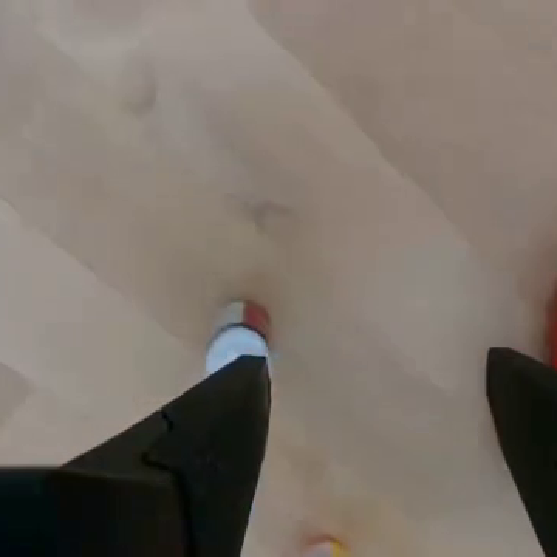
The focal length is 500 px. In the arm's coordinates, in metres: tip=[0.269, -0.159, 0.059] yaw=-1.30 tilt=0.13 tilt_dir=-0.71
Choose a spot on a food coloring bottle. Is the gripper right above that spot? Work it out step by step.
Food coloring bottle: at (240, 331)
Going straight down, the gripper lands at: (343, 282)
Error right in the image ≈ -0.034 m
Error up in the image ≈ -0.011 m
Image right, in the arm's axes = (cos(yaw), sin(yaw)) = (cos(-1.30), sin(-1.30)) = (0.267, -0.964)
Image up, in the arm's axes = (-sin(yaw), cos(yaw)) = (0.964, 0.267)
Move = error right * image right + error up * image up = -0.034 * (0.267, -0.964) + (-0.011) * (0.964, 0.267) = (-0.020, 0.030) m
Goal = tip + move = (0.269, -0.159) + (-0.020, 0.030) = (0.249, -0.129) m
Length of the move = sqrt((-0.020)^2 + 0.030^2) = 0.036 m
Lined up (within 0.02 m)? 0.036 >= 0.02, so no
